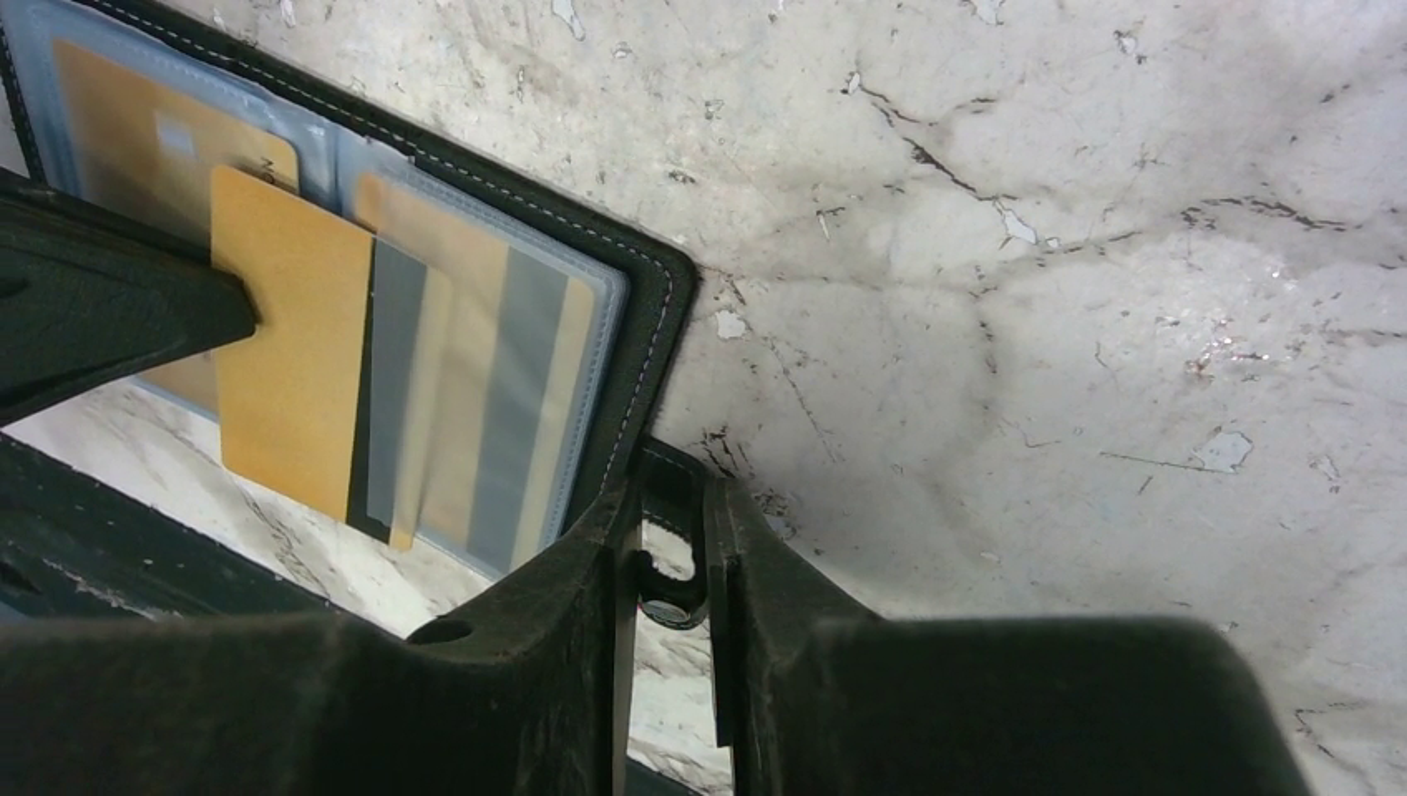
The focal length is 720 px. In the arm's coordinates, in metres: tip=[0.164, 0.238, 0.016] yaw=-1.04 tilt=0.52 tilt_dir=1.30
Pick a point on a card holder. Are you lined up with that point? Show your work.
Card holder: at (578, 455)
Going straight down, the gripper lands at: (681, 484)
Error right in the picture ≈ -0.023 m
Error up in the picture ≈ 0.005 m
Picture right, in the arm's axes = (cos(yaw), sin(yaw)) = (cos(-1.04), sin(-1.04)) = (0.506, -0.862)
Picture up, in the arm's axes = (-sin(yaw), cos(yaw)) = (0.862, 0.506)
Move = error right * picture right + error up * picture up = -0.023 * (0.506, -0.862) + 0.005 * (0.862, 0.506) = (-0.007, 0.022) m
New position = tip + move = (0.164, 0.238) + (-0.007, 0.022) = (0.157, 0.260) m
Distance to move = sqrt((-0.007)^2 + 0.022^2) = 0.023 m
Lined up (within 0.02 m)? 0.023 >= 0.02, so no
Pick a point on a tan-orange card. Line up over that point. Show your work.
Tan-orange card: at (286, 244)
Going straight down, the gripper lands at: (681, 484)
Error right in the picture ≈ -0.082 m
Error up in the picture ≈ 0.047 m
Picture right, in the arm's axes = (cos(yaw), sin(yaw)) = (cos(-1.04), sin(-1.04)) = (0.506, -0.862)
Picture up, in the arm's axes = (-sin(yaw), cos(yaw)) = (0.862, 0.506)
Move = error right * picture right + error up * picture up = -0.082 * (0.506, -0.862) + 0.047 * (0.862, 0.506) = (-0.001, 0.094) m
New position = tip + move = (0.164, 0.238) + (-0.001, 0.094) = (0.163, 0.332) m
Distance to move = sqrt((-0.001)^2 + 0.094^2) = 0.094 m
Lined up already (within 0.02 m)? 0.094 >= 0.02, so no
